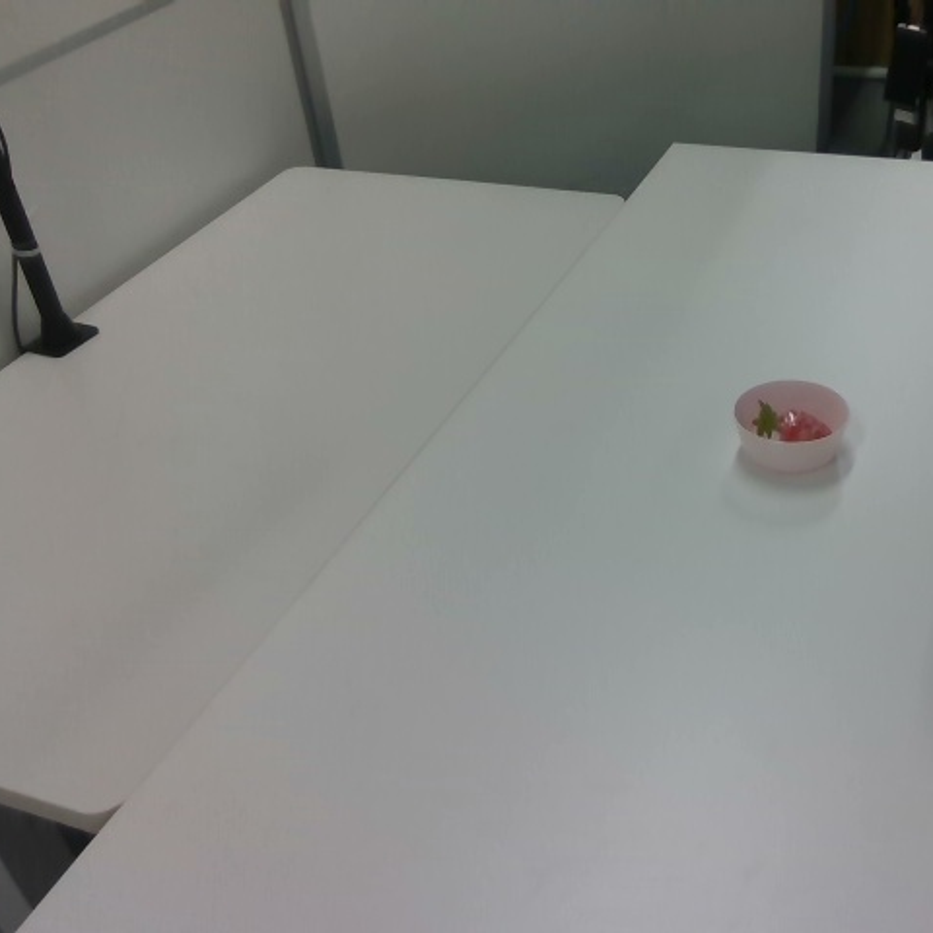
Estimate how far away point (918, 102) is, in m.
0.943
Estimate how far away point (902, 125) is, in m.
0.962
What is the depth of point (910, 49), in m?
0.912
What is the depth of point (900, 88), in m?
0.952
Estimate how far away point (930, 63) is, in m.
0.955
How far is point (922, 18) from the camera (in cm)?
92.6
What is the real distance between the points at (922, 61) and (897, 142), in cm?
7.6
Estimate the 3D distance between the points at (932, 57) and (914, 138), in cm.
6.4
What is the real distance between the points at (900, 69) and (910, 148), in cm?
7.5
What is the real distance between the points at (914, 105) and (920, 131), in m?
0.033
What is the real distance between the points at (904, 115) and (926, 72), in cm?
3.6
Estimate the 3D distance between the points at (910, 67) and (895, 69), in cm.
1.3
